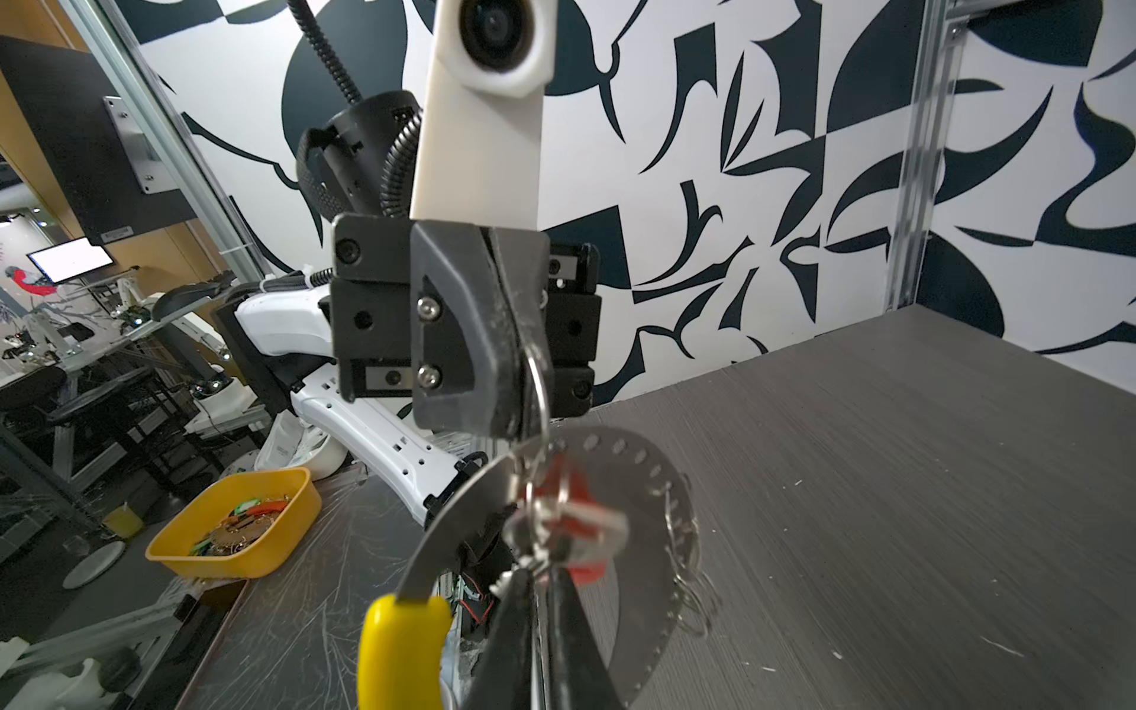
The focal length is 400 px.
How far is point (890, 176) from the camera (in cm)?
64.2
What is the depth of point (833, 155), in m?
0.62
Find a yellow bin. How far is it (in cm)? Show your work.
Position in the image: (262, 484)
Endpoints: (159, 532), (314, 519)
Size in the image = √((314 − 159)² + (532 − 519)²) = 156 px
Real size ≈ 25.5 cm
Distance = focal length × real size / size in the image = 400 × 25.5 / 156 = 65.4 cm
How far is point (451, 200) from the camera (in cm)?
14.7
